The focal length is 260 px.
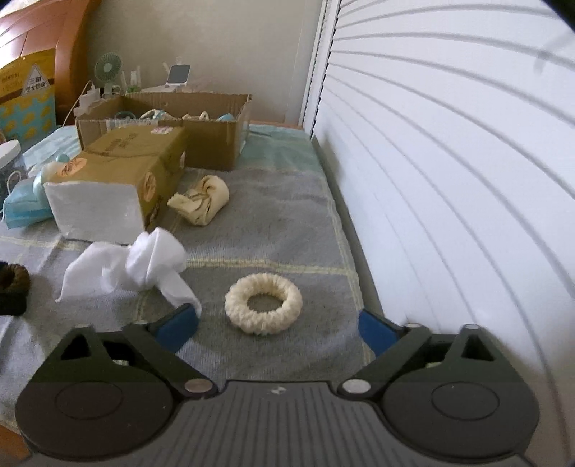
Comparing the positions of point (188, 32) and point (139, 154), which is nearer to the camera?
point (139, 154)

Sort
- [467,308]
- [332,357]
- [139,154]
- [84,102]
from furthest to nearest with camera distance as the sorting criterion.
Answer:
[84,102] → [139,154] → [332,357] → [467,308]

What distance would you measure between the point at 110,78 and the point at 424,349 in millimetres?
982

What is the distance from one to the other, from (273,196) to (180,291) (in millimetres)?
144

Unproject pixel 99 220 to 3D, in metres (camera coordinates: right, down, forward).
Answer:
(-0.142, -0.021, 0.177)

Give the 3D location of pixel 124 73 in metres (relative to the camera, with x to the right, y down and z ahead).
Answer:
(-0.611, -0.686, 0.763)

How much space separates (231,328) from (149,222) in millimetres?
109

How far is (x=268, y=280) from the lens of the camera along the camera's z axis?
171mm

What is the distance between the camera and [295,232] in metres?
0.232

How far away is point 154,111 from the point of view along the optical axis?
0.315 m

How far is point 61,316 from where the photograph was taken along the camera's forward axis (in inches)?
5.37

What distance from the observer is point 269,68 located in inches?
32.59

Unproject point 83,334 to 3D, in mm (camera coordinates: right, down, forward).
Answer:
(-65, 29, 68)

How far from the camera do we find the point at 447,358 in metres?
0.061

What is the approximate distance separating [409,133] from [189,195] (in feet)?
0.616

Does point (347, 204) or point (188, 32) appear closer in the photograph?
point (347, 204)

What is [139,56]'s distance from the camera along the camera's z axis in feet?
2.403

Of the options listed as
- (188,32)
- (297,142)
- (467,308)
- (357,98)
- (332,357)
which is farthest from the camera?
(188,32)

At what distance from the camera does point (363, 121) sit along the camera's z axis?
0.855 feet

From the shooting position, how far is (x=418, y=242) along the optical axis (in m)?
0.160

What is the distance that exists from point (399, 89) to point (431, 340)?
202 millimetres

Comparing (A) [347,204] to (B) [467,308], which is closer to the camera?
(B) [467,308]

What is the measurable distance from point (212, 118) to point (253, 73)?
64.0cm
